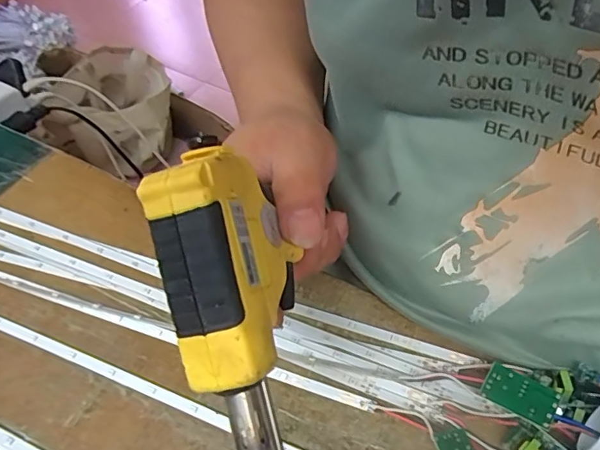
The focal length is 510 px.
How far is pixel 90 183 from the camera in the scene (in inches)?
14.55

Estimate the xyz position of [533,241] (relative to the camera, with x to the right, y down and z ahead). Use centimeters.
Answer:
(11.6, 0.8, 23.6)

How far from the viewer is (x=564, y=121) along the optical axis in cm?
21.4

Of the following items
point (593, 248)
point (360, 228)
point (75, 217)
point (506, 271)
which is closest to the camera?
point (593, 248)

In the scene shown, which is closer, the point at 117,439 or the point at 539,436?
the point at 539,436

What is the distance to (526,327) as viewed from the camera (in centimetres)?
23.1

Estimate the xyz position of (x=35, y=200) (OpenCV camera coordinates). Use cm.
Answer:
(-16.9, -1.5, 36.5)

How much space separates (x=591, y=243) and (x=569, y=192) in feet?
0.087

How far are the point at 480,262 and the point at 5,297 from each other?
0.270 metres

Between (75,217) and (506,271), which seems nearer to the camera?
(506,271)

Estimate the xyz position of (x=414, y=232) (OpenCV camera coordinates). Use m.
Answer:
(0.064, 0.004, 0.270)

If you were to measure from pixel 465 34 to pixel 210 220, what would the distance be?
13.8 centimetres

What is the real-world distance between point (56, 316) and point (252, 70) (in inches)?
7.43

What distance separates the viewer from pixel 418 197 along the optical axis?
10.67 inches

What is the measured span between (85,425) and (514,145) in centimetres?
25.4

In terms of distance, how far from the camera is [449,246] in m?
0.261

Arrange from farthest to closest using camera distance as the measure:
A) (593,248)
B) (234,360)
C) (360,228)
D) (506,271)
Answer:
(360,228) → (506,271) → (593,248) → (234,360)

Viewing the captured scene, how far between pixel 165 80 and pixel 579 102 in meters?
0.725

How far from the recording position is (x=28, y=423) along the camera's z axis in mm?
271

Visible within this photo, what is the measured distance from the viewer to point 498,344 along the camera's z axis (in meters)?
0.257

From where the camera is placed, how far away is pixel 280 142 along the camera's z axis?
25.4 cm

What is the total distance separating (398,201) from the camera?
0.912ft

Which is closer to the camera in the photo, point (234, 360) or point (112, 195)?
point (234, 360)
